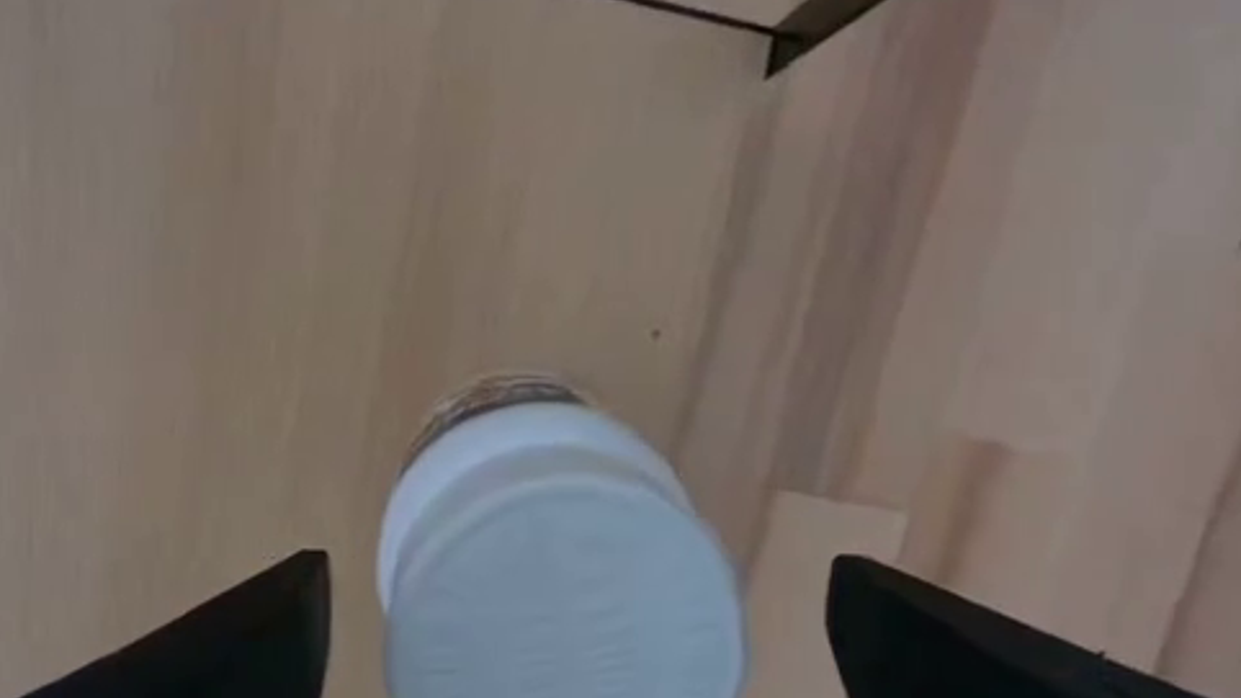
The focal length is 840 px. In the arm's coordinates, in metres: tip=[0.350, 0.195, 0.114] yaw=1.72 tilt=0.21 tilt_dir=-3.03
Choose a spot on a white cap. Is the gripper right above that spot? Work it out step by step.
White cap: at (557, 585)
Where the gripper would land: (597, 599)
Error right in the image ≈ -0.006 m
Error up in the image ≈ 0.007 m
Image right, in the arm's axes = (cos(yaw), sin(yaw)) = (cos(1.72), sin(1.72)) = (-0.149, 0.989)
Image up, in the arm's axes = (-sin(yaw), cos(yaw)) = (-0.989, -0.149)
Move = error right * image right + error up * image up = -0.006 * (-0.149, 0.989) + 0.007 * (-0.989, -0.149) = (-0.006, -0.007) m
Target = tip + move = (0.350, 0.195) + (-0.006, -0.007) = (0.344, 0.188) m
Distance to move = sqrt((-0.006)^2 + (-0.007)^2) = 0.009 m
Lined up (within 0.02 m)? 0.009 < 0.02, so yes
